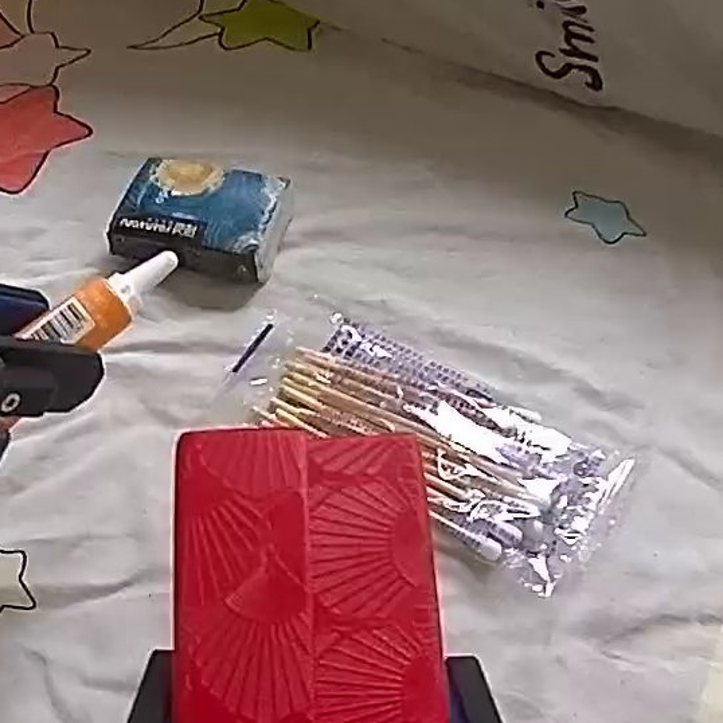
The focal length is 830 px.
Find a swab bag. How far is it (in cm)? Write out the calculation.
Pixel: (523, 481)
Edges: (236, 362), (598, 543)
Apparent size = sqrt((598 - 236)^2 + (543 - 362)^2) = 405 px
Actual size: about 14.1 cm
Distance from the camera = focal length * actual size / apparent size = 830 * 14.1 / 405 = 28.9 cm
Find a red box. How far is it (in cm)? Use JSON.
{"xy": [312, 692], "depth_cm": 9.9}
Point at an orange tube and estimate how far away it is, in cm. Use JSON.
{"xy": [94, 309], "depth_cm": 20.5}
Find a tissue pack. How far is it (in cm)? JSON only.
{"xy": [196, 219], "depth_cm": 30.1}
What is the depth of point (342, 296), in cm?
30.8
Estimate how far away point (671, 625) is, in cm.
24.7
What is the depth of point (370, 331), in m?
0.298
